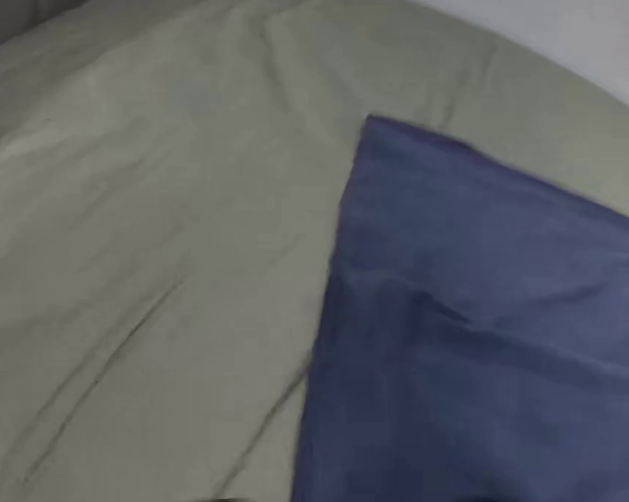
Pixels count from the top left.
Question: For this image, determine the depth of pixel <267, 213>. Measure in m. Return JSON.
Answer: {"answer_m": 0.266}

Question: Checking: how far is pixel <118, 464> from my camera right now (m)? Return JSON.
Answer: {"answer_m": 0.150}

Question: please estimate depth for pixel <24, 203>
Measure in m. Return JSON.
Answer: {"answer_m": 0.240}

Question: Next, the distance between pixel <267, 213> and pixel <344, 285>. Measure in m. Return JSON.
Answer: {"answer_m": 0.069}

